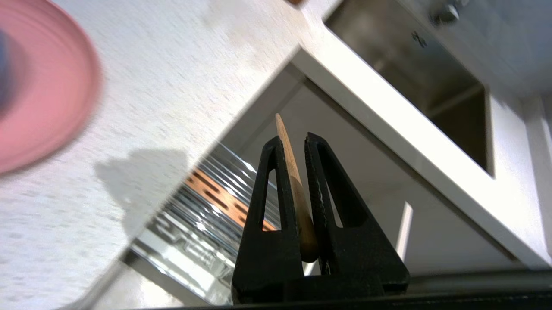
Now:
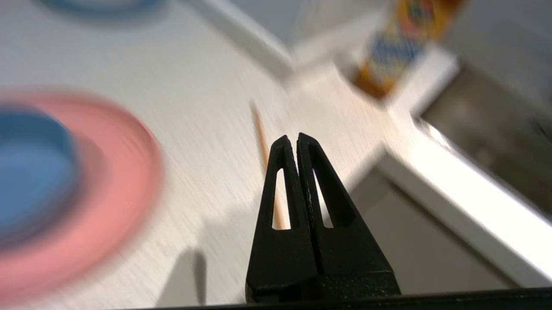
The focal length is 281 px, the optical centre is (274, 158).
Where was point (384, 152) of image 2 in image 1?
[300, 50]
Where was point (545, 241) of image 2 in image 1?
[408, 121]
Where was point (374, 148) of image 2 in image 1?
[293, 48]
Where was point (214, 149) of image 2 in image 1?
[141, 39]
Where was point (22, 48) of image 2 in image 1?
out of view
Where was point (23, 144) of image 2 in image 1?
out of view
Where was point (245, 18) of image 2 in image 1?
out of view
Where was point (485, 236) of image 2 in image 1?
[372, 119]
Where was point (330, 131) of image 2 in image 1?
[252, 28]
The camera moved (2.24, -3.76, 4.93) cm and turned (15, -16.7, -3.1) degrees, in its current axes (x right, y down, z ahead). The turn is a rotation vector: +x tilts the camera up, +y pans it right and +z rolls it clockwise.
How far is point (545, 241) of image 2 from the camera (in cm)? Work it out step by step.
In image 1: (408, 121)
Lens distortion: too large to triangulate
Depth: about 35.5 cm
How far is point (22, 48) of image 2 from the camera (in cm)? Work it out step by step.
In image 1: out of view, so can't triangulate
Depth: about 34.7 cm
